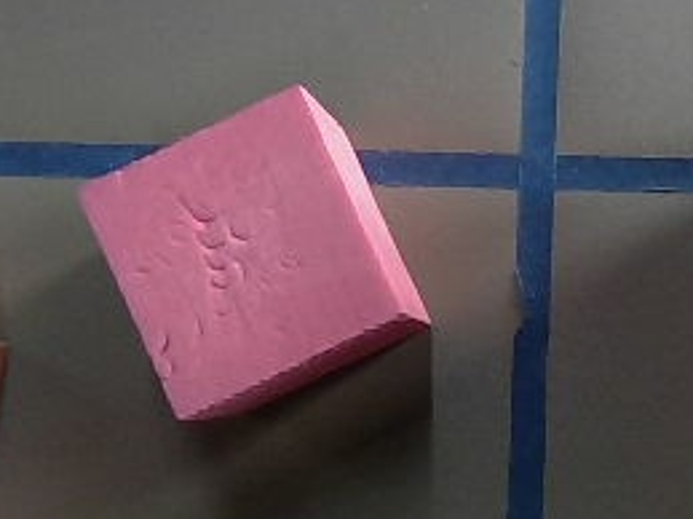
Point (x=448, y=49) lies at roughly 0.358 m from the camera.
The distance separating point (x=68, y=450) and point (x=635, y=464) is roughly 0.161 m.
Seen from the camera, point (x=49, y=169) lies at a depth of 0.376 m.
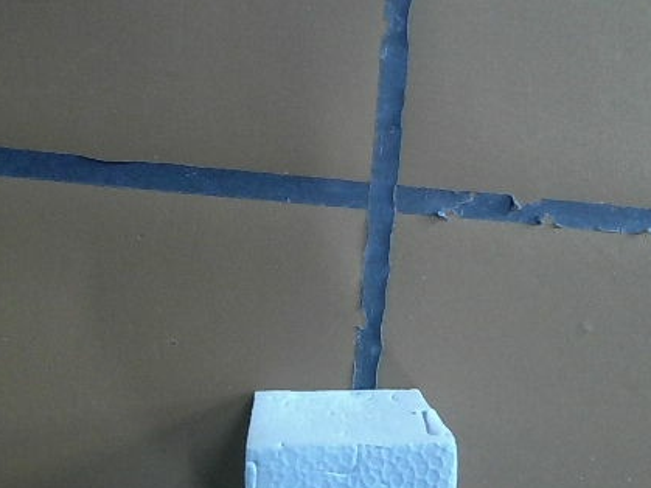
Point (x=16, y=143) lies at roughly 0.248 m from the camera.
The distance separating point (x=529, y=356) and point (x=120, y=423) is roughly 0.149 m.
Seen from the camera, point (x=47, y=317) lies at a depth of 0.253 m.
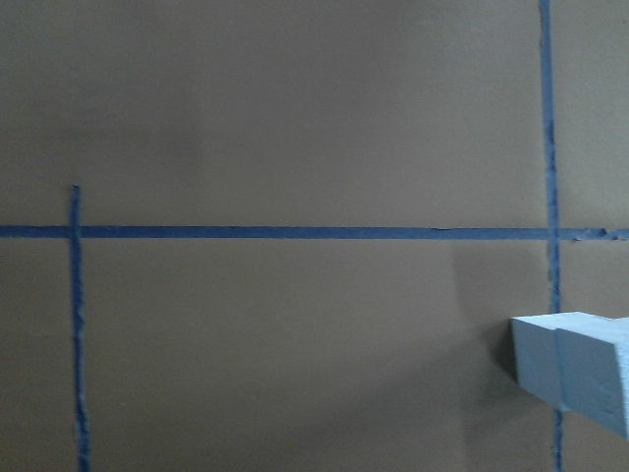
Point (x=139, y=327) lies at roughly 0.371 m from the camera.
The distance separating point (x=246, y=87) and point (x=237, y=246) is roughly 0.131 m.
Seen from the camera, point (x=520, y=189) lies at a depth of 0.392 m.
